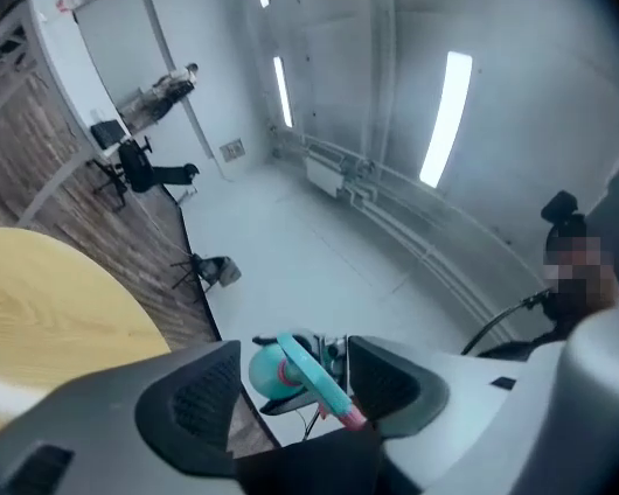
(1) At what distance from the camera does pixel 277,139 appear?
Solution: About 14.9 ft.
(2) When you look at this photo, can you tell me which of the two, pixel 416,342 or pixel 159,309, is positioned farther away from the camera that took it?
Solution: Pixel 416,342.
(3) How far is pixel 456,238 from where the picture was taken?
Solution: About 7.9 ft.
(4) What depth does the camera see pixel 186,251 at?
Solution: About 10.3 ft.
(5) Estimate how far pixel 456,238 lies from pixel 292,228 in the physical scene.
Solution: About 9.3 ft.
(6) Out of pixel 292,228 and pixel 438,257, which one is the farther away?
Solution: Pixel 292,228.
(7) What distance is there between pixel 438,257 and pixel 159,309?
Solution: About 11.1 ft.
